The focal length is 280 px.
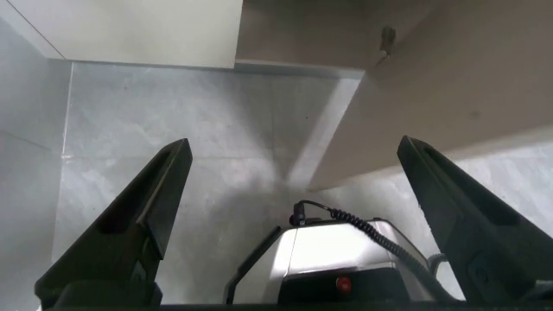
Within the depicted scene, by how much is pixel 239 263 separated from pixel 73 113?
0.56 m

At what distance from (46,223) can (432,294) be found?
0.88m

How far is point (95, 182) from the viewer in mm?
680

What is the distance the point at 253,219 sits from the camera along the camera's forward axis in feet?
2.50

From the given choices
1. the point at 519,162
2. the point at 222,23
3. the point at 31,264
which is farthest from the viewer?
the point at 519,162

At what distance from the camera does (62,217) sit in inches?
26.08

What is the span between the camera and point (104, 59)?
55.1 centimetres

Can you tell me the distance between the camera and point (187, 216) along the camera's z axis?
0.72 m

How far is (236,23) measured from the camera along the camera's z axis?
477 mm

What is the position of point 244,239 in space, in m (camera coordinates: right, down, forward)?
(-0.087, 0.217, 0.752)

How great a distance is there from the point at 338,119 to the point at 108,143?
614 millimetres

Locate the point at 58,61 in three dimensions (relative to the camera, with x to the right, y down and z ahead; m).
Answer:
(-0.491, -0.219, 0.622)

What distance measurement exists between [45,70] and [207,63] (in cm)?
34.6

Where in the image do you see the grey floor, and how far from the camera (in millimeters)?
[207, 129], 728 millimeters

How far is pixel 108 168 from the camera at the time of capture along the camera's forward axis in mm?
686

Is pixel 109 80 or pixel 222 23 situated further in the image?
pixel 109 80

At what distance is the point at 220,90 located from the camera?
74.3cm

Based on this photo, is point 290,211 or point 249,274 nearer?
point 249,274
